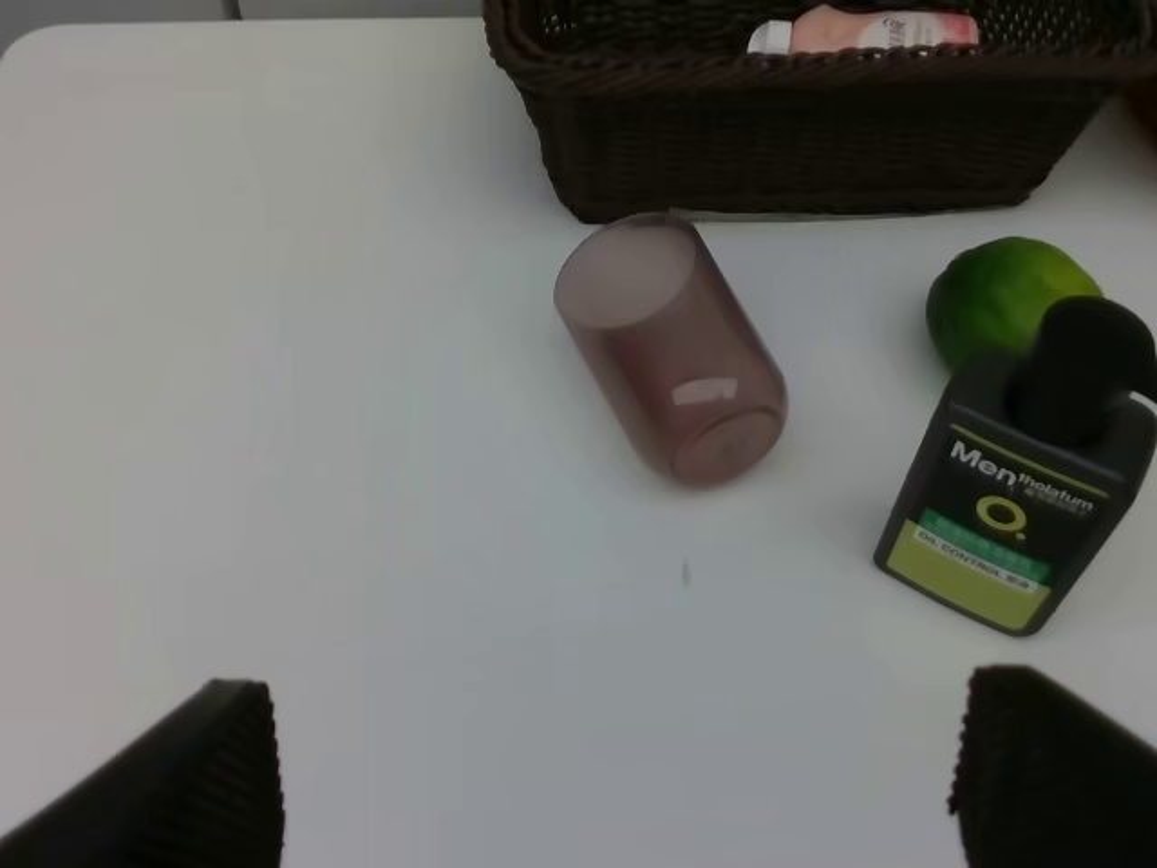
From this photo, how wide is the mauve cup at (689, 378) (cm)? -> 6 centimeters
